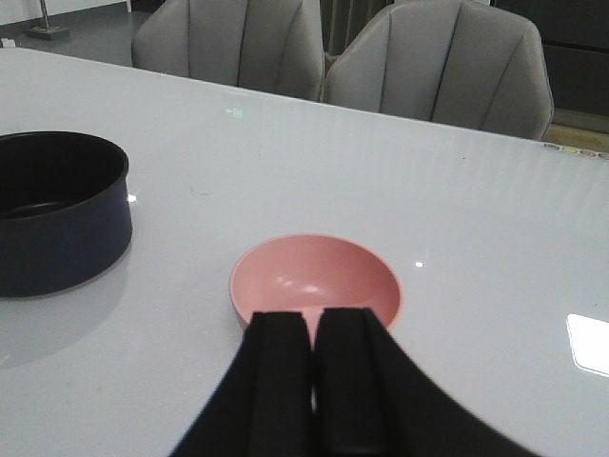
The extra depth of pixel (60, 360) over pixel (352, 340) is 25.7 centimeters.
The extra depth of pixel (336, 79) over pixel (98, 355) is 67.9 centimeters.
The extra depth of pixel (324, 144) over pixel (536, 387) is 36.2 centimeters.
